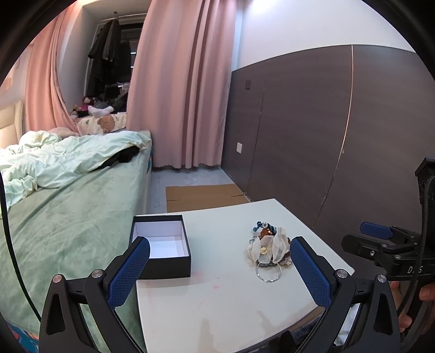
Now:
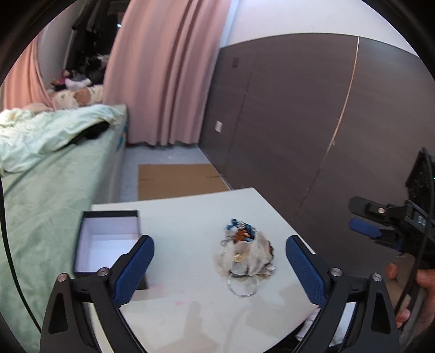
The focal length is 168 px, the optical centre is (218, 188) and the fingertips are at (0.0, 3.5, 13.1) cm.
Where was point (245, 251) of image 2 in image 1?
[269, 243]
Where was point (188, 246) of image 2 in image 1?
[222, 244]
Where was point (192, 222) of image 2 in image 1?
[224, 226]
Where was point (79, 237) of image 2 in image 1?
[131, 236]
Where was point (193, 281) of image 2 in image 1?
[228, 270]
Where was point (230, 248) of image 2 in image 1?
[257, 243]
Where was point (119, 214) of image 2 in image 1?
[165, 218]
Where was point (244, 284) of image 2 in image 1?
[269, 272]
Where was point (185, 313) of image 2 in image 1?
[221, 294]
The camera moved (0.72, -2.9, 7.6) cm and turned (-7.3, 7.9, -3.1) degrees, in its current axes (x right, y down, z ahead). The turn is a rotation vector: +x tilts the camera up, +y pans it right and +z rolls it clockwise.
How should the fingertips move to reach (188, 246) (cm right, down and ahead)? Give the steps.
Same point in image 1: (222, 244)
Lens distortion: small
Without the rotation = (222, 244) rotated by (7.3, -7.9, 3.1) degrees = (197, 221)
Parallax in y = 221 − 246 = -25 px
Pixels from centre = 221 − 188 = 33 px
Depth = (focal length × move down − pixels from centre × move ahead) / parallax = (168 × (-2.9) − 33 × 7.6) / (-25) = (-487.2 − 250.8) / (-25) = -738 / (-25) = 29.5 cm
Right of the camera ≈ -5.6 cm
Down from the camera ≈ 10.8 cm
From the fingertips = (right, down, depth) − fingertips = (-5.6, 10.8, 29.5) − (0.0, 3.5, 13.1) = (-5.6, 7.3, 16.4) cm
If I closed now, would that point be between the fingertips? no
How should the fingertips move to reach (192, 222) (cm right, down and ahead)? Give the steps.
Same point in image 1: (224, 226)
Lens distortion: small
Without the rotation = (224, 226) rotated by (7.3, -7.9, 3.1) degrees = (199, 204)
Parallax in y = 204 − 222 = -18 px
Pixels from centre = 204 − 188 = 16 px
Depth = (focal length × move down − pixels from centre × move ahead) / parallax = (168 × (-2.9) − 16 × 7.6) / (-18) = (-487.2 − 121.6) / (-18) = -608.8 / (-18) = 33.8 cm
Right of the camera ≈ -5.4 cm
Down from the camera ≈ 7.0 cm
From the fingertips = (right, down, depth) − fingertips = (-5.4, 7.0, 33.8) − (0.0, 3.5, 13.1) = (-5.4, 3.5, 20.7) cm
If I closed now, would that point be between the fingertips? no
